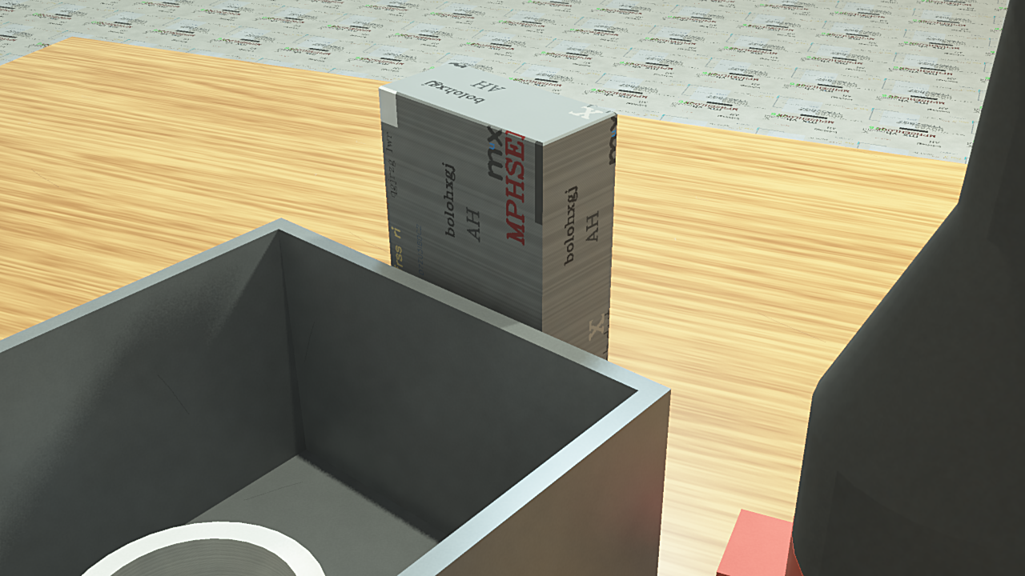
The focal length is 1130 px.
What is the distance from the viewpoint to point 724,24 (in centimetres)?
391.6

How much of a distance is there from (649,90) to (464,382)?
3012 millimetres

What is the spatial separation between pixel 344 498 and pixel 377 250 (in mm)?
243

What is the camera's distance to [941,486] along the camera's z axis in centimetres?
21.7

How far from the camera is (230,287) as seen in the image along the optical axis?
468 millimetres

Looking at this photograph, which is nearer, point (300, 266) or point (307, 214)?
point (300, 266)

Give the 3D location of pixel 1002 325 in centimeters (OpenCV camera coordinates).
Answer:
(9.1, 0.7, 21.0)

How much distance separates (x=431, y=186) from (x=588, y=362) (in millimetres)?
97

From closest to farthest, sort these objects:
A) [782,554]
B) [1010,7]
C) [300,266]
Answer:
[1010,7]
[782,554]
[300,266]

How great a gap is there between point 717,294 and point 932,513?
45.1 centimetres

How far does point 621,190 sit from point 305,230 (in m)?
0.356

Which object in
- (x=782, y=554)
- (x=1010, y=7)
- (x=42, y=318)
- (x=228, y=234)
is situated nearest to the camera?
(x=1010, y=7)

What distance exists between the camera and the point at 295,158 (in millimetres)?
845

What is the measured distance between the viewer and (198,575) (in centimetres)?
42.2

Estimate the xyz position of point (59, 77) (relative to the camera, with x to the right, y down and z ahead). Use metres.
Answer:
(-0.403, -0.188, 1.007)

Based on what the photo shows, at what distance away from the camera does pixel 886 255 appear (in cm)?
70.5

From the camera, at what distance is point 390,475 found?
49.6 centimetres

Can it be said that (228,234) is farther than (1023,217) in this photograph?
Yes

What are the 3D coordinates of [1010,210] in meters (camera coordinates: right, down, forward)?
(0.091, -0.014, 0.207)

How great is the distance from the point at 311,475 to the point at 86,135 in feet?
1.594

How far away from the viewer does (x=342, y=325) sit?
47.5 centimetres

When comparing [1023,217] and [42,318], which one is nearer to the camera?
[1023,217]

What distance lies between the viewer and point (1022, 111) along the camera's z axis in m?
0.200
